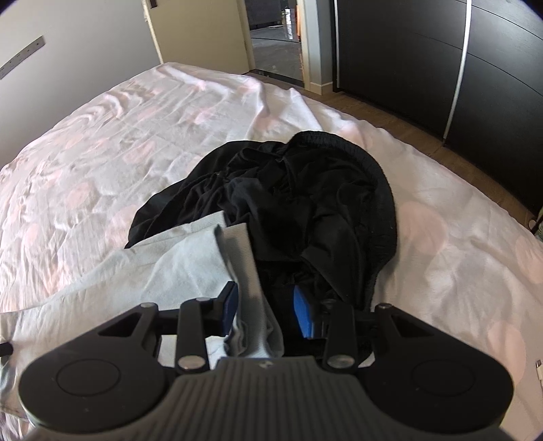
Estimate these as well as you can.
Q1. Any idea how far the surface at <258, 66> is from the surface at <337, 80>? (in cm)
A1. About 103.0 cm.

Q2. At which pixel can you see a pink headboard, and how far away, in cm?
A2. Not visible.

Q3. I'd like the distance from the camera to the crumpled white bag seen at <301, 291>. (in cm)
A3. Can't see any crumpled white bag.

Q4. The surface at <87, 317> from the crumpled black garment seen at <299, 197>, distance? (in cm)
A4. About 24.9 cm.

